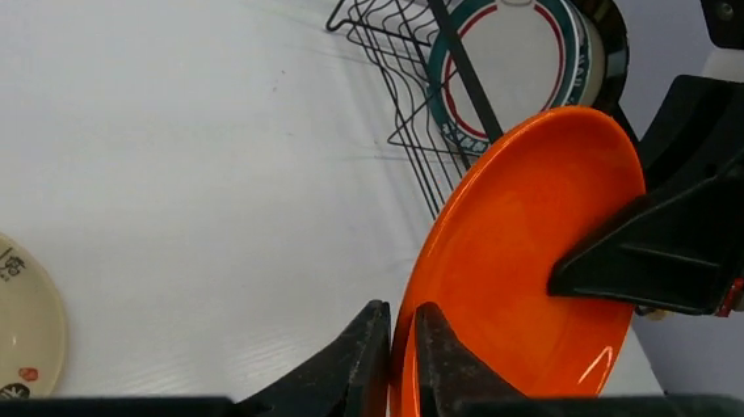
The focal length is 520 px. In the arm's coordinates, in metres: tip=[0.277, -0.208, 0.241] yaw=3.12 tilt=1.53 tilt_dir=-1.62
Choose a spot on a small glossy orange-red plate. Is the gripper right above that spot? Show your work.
Small glossy orange-red plate: pixel (564, 171)
Where the gripper would land: (403, 309)
Offset right in the picture ≈ 0.050 m
Offset up in the picture ≈ 0.062 m
Picture right, in the arm's axes = (cos(yaw), sin(yaw)) = (cos(3.12), sin(3.12)) = (-1.000, 0.022)
Picture up, in the arm's axes = (-sin(yaw), cos(yaw)) = (-0.022, -1.000)
Move = offset right · picture right + offset up · picture up = 0.050 · (-1.000, 0.022) + 0.062 · (-0.022, -1.000) = (-0.051, -0.061) m
Target = tip + move = (0.277, -0.208) + (-0.051, -0.061) = (0.226, -0.269) m
Length of the move = √((-0.051)² + (-0.061)²) = 0.080 m
Lined up (within 0.02 m)? 0.080 ≥ 0.02, so no
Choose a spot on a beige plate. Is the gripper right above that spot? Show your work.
Beige plate: pixel (33, 321)
Where the gripper would land: (403, 309)
Offset right in the picture ≈ -0.093 m
Offset up in the picture ≈ 0.059 m (measured in the arm's xy plane; from this camera angle, the point appears below the landing spot)
Picture right, in the arm's axes = (cos(yaw), sin(yaw)) = (cos(3.12), sin(3.12)) = (-1.000, 0.022)
Picture up, in the arm's axes = (-sin(yaw), cos(yaw)) = (-0.022, -1.000)
Move = offset right · picture right + offset up · picture up = -0.093 · (-1.000, 0.022) + 0.059 · (-0.022, -1.000) = (0.092, -0.061) m
Target = tip + move = (0.277, -0.208) + (0.092, -0.061) = (0.369, -0.269) m
Length of the move = √(0.092² + (-0.061)²) = 0.110 m
Lined up (within 0.02 m)? 0.110 ≥ 0.02, so no
